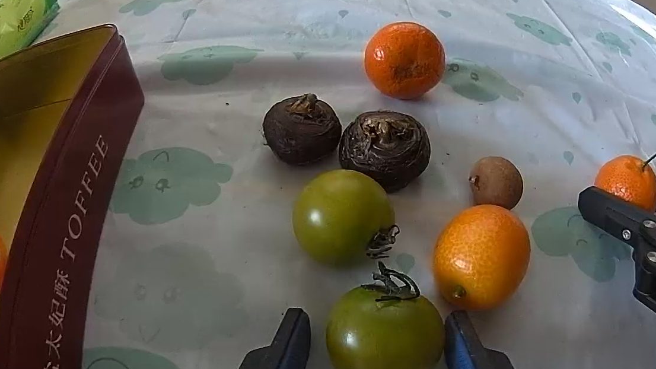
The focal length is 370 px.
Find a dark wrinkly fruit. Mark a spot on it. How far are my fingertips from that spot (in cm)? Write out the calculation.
Where the fingertips would meet: at (375, 318), depth ≈ 13.1 cm
Dark wrinkly fruit: at (302, 127), depth ≈ 14.9 cm
Forward = object depth - fingertip depth = 14.9 - 13.1 = 1.8 cm
Right of the fingertips ≈ -3.1 cm
Down from the fingertips ≈ -7.5 cm
Distance = sqrt(forward^2 + right^2 + down^2) = sqrt(1.8^2 + (-3.1)^2 + (-7.5)^2) = 8.3 cm
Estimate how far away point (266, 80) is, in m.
0.188
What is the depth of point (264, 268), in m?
0.136
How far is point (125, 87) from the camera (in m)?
0.148
